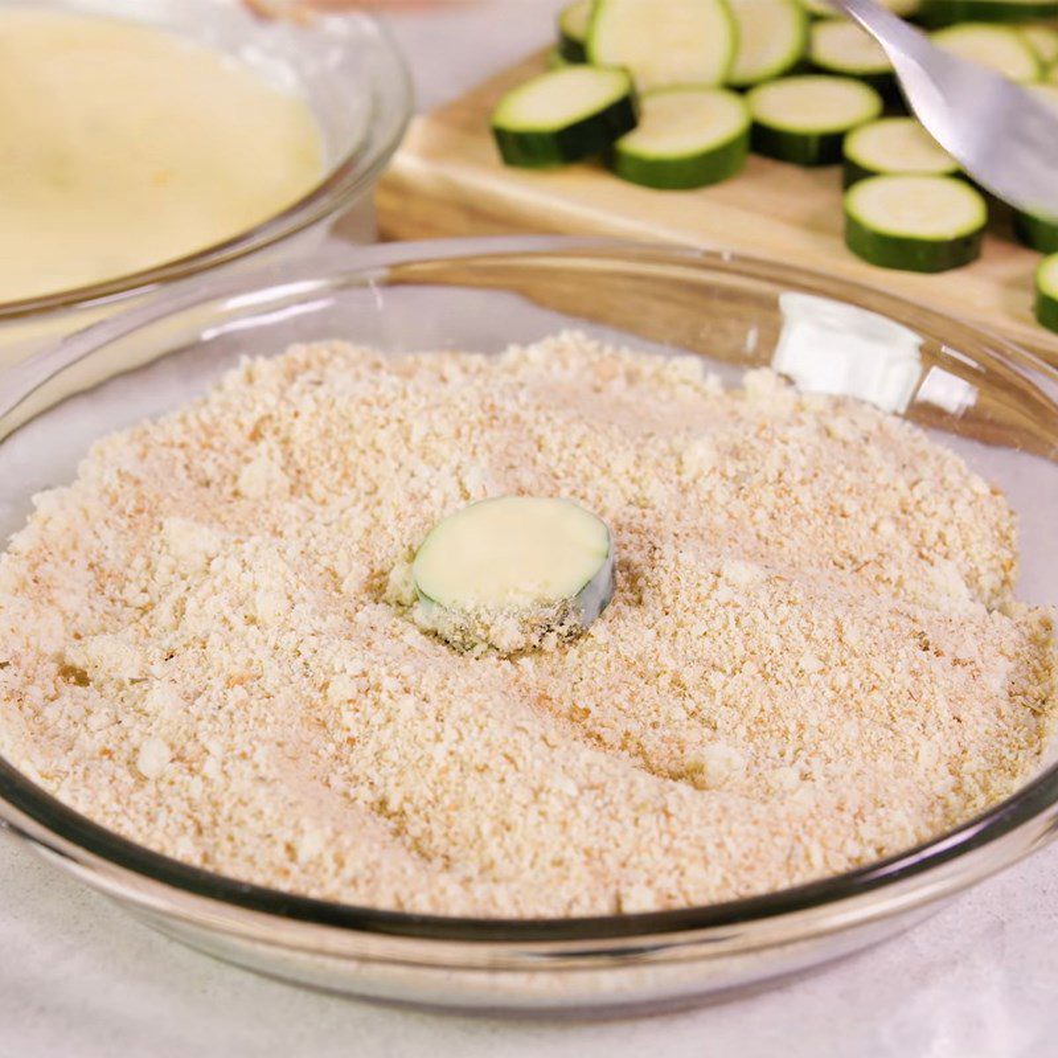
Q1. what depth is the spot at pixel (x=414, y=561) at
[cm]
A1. 55.2

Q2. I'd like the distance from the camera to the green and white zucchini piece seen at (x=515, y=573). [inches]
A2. 21.3

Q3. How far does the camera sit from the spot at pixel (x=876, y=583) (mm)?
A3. 561

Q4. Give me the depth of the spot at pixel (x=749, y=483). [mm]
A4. 584

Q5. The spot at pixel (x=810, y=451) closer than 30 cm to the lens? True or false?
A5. false

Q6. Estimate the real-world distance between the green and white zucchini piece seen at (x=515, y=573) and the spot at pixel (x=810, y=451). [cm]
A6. 9.5

